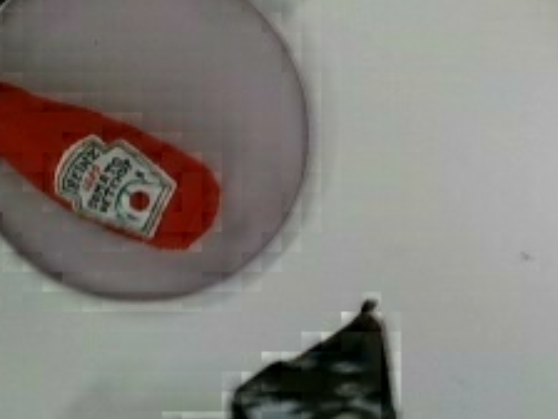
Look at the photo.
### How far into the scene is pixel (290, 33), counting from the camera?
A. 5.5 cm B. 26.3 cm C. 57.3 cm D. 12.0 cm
C.

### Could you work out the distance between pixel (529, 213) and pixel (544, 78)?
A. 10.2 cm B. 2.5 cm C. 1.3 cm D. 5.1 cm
A.

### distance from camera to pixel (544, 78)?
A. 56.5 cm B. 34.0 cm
A.

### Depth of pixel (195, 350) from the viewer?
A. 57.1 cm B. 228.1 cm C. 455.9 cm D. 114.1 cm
A.

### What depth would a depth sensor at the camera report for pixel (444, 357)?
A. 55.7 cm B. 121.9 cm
A.

